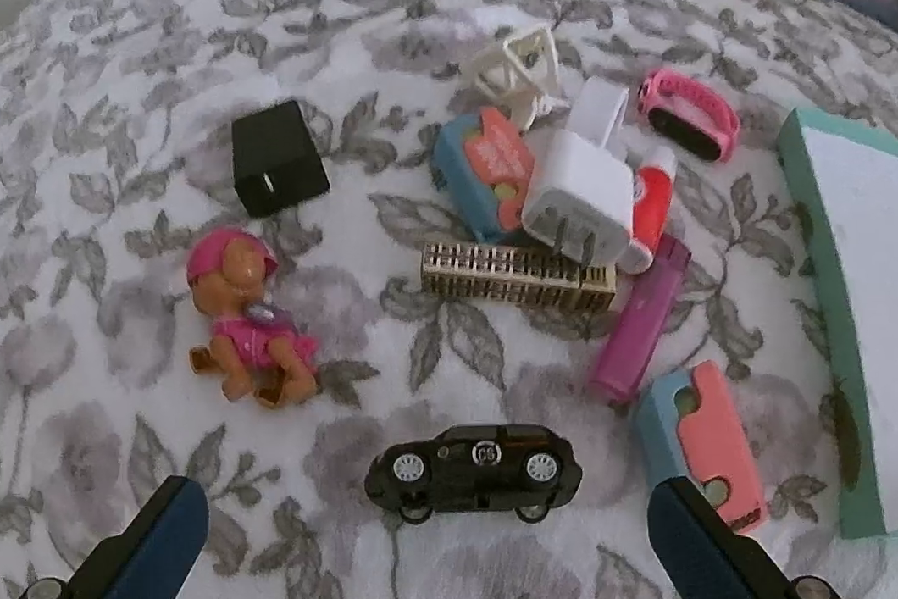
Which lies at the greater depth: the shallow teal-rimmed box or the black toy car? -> the shallow teal-rimmed box
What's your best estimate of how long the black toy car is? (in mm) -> approximately 72 mm
